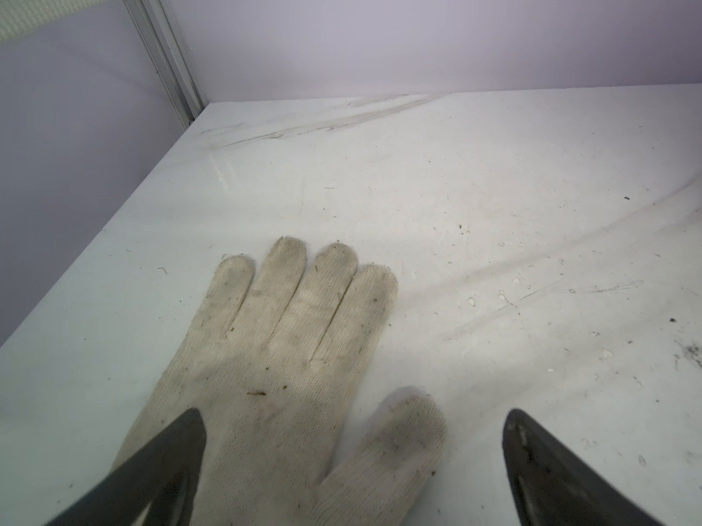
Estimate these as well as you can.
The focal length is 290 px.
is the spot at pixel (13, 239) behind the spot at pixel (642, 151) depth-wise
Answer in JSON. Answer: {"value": false}
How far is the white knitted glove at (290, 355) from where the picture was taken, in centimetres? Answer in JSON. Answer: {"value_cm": 16}
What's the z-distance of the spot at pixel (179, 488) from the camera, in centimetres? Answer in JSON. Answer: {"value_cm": 8}
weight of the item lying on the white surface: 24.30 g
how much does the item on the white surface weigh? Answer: 24.30 g
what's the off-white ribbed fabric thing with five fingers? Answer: a knitted work glove
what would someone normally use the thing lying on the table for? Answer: protecting the hands during work
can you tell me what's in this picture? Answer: an off-white knitted glove lies flat on a dirty white surface, with two dark gripper tips at the bottom of the view.
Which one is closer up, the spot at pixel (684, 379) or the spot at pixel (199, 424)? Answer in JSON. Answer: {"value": "spot at pixel (199, 424)"}
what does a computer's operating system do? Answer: it manages the hardware and lets other programs run.
